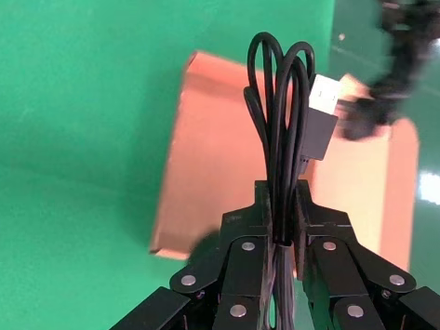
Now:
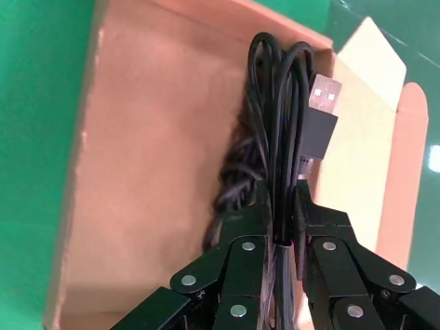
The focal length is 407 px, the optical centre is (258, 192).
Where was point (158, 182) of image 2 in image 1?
[214, 179]
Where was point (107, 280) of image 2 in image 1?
[184, 233]
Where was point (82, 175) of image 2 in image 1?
[172, 172]
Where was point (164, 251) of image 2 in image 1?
[218, 220]
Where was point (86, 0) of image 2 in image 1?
[176, 81]
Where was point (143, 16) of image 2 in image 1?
[206, 86]
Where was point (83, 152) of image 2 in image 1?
[173, 160]
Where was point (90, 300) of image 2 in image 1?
[175, 244]
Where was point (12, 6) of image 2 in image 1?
[140, 87]
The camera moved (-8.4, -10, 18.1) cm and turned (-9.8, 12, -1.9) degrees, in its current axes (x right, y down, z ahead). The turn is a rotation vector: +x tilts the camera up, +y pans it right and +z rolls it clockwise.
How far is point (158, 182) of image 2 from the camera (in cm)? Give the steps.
In image 1: (214, 179)
Lens distortion: small
Corrected for the turn = (214, 179) rotated by (9.8, -12, 1.9) degrees = (124, 103)
Disparity in y = 103 − 182 = -79 px
Pixels from centre = 103 − 192 = -89 px
Depth = (focal length × move down − pixels from centre × move ahead) / disparity = (407 × (-10) − (-89) × 18.1) / (-79) = (-4070 − (-1610.9)) / (-79) = -2459.1 / (-79) = 31.1 cm
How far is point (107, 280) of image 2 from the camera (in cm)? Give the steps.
In image 1: (184, 233)
Lens distortion: small
Corrected for the turn = (184, 233) rotated by (9.8, -12, 1.9) degrees = (91, 159)
Disparity in y = 159 − 280 = -121 px
Pixels from centre = 159 − 192 = -33 px
Depth = (focal length × move down − pixels from centre × move ahead) / disparity = (407 × (-10) − (-33) × 18.1) / (-121) = (-4070 − (-597.3)) / (-121) = -3472.7 / (-121) = 28.7 cm
